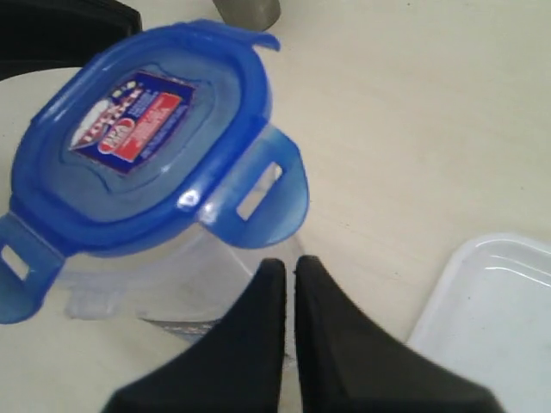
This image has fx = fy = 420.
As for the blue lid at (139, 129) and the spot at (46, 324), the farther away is the spot at (46, 324).
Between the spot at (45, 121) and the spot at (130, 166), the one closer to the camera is the spot at (130, 166).
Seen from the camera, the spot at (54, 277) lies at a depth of 11.3 cm.
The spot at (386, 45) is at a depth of 39.5 cm.
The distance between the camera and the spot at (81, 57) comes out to 17.0 cm.
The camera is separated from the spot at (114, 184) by 11.6 cm.
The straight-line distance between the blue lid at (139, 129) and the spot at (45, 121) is 4.0 cm.
